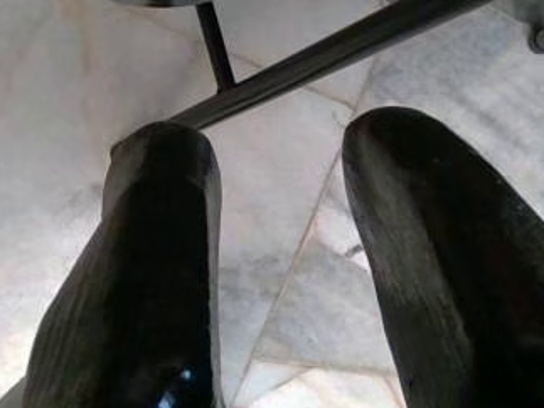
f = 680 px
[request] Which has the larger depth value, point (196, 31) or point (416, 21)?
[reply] point (196, 31)
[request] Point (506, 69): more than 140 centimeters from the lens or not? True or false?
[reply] false
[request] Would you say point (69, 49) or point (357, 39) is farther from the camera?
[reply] point (69, 49)
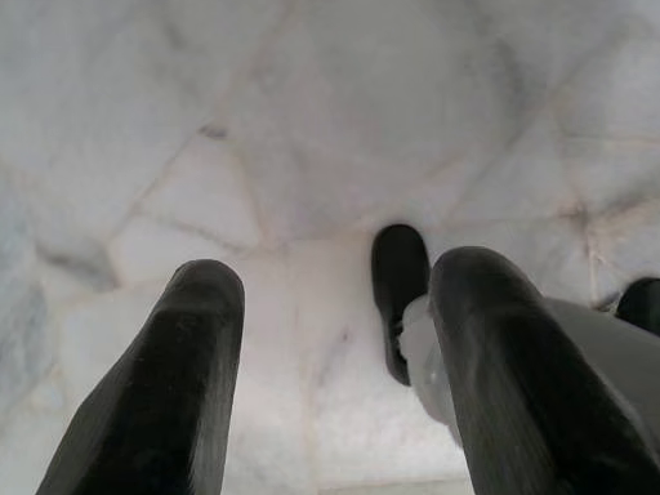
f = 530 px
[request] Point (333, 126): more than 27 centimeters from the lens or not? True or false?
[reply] true
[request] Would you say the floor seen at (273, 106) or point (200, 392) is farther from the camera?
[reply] floor seen at (273, 106)
